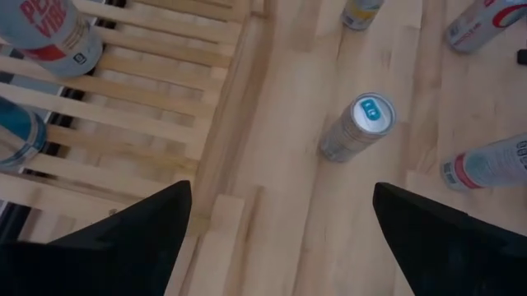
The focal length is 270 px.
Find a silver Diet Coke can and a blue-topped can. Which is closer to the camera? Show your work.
Silver Diet Coke can: pixel (489, 167), depth ≈ 33.3 cm
Blue-topped can: pixel (22, 127), depth ≈ 20.8 cm
Comparison: 20.8 < 33.3
Closer to the camera: blue-topped can
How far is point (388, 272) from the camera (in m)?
0.376
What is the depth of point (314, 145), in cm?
41.8
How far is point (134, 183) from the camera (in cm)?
22.6
